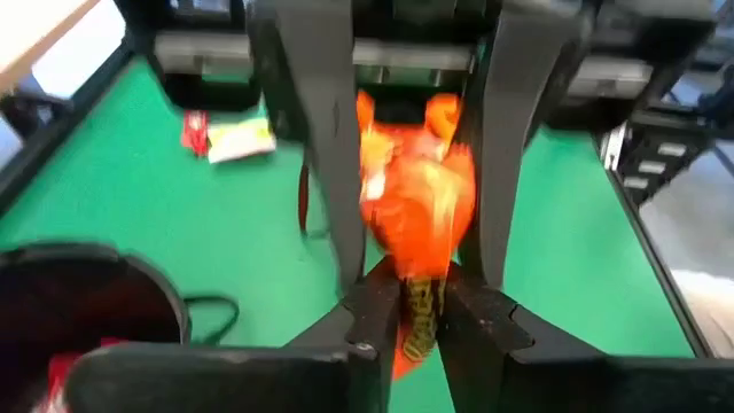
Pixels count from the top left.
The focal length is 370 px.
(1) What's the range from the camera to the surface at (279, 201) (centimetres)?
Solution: Around 43 centimetres.
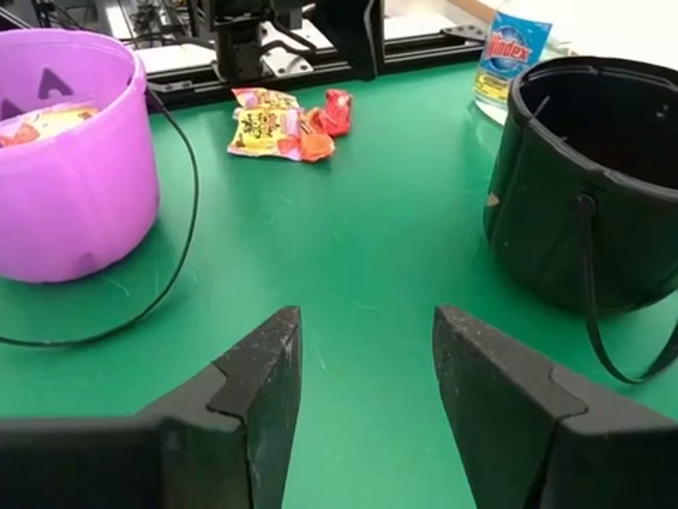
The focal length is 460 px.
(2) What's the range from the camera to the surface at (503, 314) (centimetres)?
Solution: Around 35 centimetres.
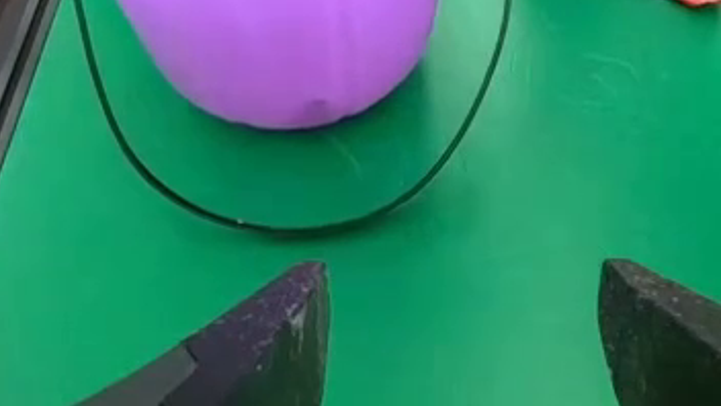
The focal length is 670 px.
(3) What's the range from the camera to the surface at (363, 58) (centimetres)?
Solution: Around 29 centimetres.
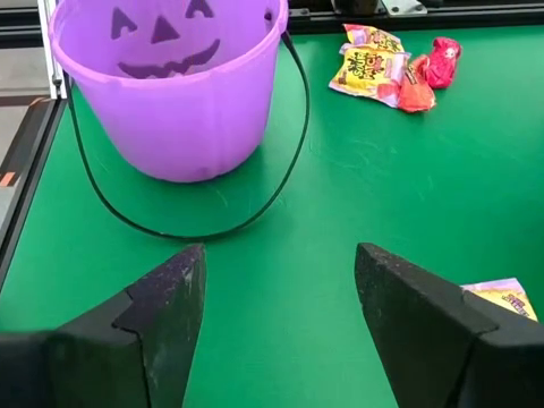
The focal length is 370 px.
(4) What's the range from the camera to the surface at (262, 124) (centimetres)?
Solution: Around 32 centimetres.
